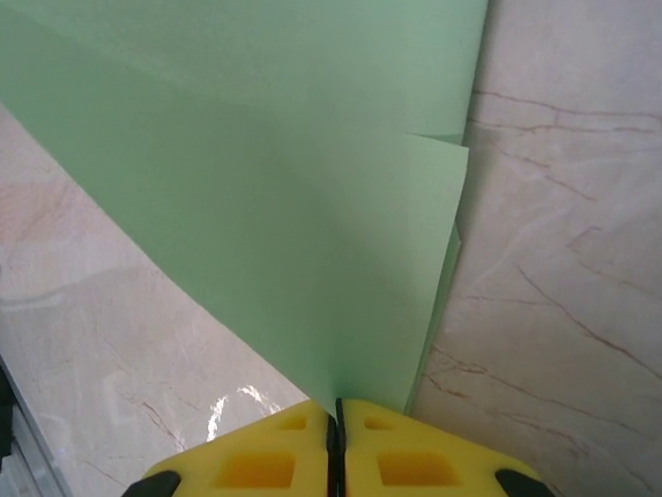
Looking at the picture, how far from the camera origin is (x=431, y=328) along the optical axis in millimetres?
83

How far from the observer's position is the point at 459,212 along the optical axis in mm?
78

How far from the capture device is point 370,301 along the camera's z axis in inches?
3.59

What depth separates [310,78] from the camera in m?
0.093

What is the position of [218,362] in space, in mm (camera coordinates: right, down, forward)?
(-32, 33, 129)

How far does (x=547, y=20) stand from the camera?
0.067 m

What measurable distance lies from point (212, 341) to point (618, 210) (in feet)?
0.348

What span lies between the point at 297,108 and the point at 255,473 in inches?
2.74

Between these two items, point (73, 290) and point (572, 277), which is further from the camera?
point (73, 290)

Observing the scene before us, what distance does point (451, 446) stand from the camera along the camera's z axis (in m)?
0.068

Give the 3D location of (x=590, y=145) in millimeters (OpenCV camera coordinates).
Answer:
(37, -15, 64)

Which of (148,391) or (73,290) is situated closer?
(148,391)

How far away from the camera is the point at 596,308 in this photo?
0.213ft

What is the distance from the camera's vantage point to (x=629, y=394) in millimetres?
63

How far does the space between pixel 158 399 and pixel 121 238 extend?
2.33 inches

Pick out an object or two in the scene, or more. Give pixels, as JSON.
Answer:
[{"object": "paper", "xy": [254, 180]}]

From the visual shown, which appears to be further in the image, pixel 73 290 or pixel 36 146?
pixel 36 146

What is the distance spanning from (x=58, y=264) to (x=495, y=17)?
214 mm
